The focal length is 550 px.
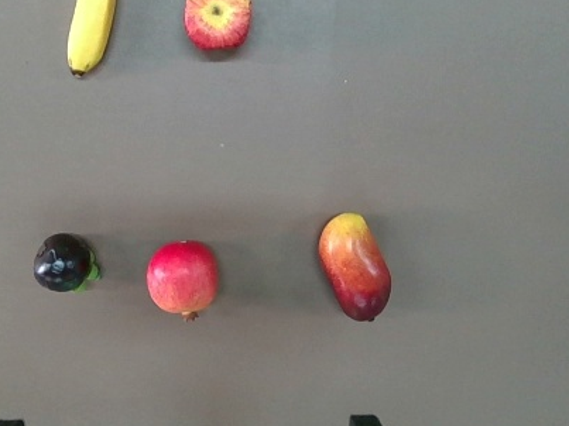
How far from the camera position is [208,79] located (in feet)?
1.873

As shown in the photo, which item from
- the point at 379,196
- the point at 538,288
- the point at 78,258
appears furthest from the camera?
the point at 538,288

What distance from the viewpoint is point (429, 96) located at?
0.593m

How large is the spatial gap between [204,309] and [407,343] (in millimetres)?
243

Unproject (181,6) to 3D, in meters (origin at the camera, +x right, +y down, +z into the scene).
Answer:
(-0.105, -0.211, 0.552)

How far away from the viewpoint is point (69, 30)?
546 mm

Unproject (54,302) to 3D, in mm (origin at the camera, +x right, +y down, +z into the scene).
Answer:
(-269, 105, 613)

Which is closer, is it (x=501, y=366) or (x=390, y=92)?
(x=390, y=92)

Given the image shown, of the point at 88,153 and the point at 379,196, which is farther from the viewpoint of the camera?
the point at 379,196

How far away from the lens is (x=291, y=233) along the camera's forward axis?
0.617 metres

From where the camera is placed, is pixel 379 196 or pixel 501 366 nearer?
pixel 379 196

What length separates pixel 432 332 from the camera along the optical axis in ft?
2.164

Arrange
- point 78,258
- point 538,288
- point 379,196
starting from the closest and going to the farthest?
point 78,258, point 379,196, point 538,288

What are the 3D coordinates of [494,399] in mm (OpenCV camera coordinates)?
(254, 228, 689)

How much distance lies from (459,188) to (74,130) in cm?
42.3

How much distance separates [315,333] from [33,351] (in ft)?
1.112

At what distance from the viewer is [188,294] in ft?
1.813

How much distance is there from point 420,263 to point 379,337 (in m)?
0.101

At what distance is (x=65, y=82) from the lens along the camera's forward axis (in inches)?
21.96

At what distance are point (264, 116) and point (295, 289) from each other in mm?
200

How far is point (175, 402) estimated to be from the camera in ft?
2.155

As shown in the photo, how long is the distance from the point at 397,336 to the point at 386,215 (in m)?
0.149

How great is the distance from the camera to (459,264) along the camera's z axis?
642 mm
